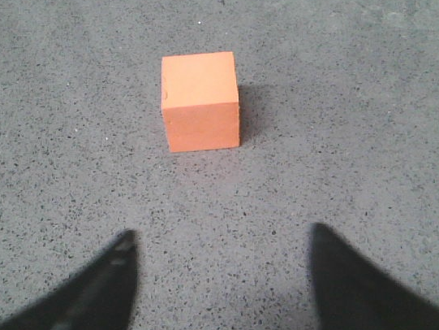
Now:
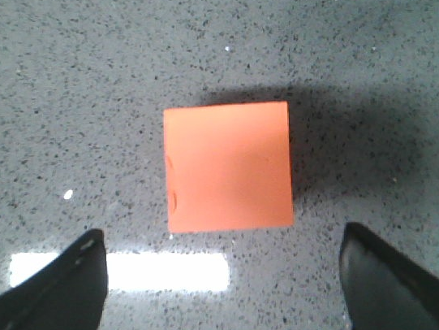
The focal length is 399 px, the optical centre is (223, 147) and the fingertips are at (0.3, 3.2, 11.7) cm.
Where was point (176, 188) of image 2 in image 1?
[167, 89]
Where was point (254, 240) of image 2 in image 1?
[220, 164]
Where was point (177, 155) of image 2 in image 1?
[169, 75]
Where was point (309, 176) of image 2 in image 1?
[256, 128]
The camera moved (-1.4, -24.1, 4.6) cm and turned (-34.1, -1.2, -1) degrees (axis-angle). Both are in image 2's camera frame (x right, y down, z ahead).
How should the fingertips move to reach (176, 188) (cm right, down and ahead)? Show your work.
Same point in image 1: (167, 89)
Lens distortion: small
Corrected for the turn = (167, 89) rotated by (34.1, 1.2, 1) degrees = (162, -218)
Parallax in y = -218 − 188 = -406 px
Pixels from centre = -218 − 147 = -365 px
Depth = (focal length × move down − pixels from centre × move ahead) / parallax = (399 × (-24.1) − (-365) × 4.6) / (-406) = (-9615.9 − (-1679)) / (-406) = -7936.9 / (-406) = 19.5 cm
Right of the camera = (x − centre x) × depth / focal length = (176 − 223) × 19.5 / 399 = -2.3 cm
Down from the camera = (y − centre y) × depth / focal length = (188 − 147) × 19.5 / 399 = 2.0 cm
From the fingertips = (right, down, depth) − fingertips = (-2.3, 2.0, 19.5) − (0.3, 3.2, 11.7) = (-2.6, -1.2, 7.8) cm
Would the fingertips close on that exact spot? no
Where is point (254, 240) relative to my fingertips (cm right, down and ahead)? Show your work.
Same point in image 1: (220, 164)
Lens distortion: small
Corrected for the turn = (220, 164) rotated by (34.1, 1.2, 1) degrees = (231, -99)
Parallax in y = -99 − 240 = -339 px
Pixels from centre = -99 − 147 = -246 px
Depth = (focal length × move down − pixels from centre × move ahead) / parallax = (399 × (-24.1) − (-246) × 4.6) / (-339) = (-9615.9 − (-1131.6)) / (-339) = -8484.3 / (-339) = 25.0 cm
Right of the camera = (x − centre x) × depth / focal length = (254 − 223) × 25.0 / 399 = 1.9 cm
Down from the camera = (y − centre y) × depth / focal length = (240 − 147) × 25.0 / 399 = 5.8 cm
From the fingertips = (right, down, depth) − fingertips = (1.9, 5.8, 25.0) − (0.3, 3.2, 11.7) = (1.6, 2.6, 13.3) cm
Would the fingertips close on that exact spot? no
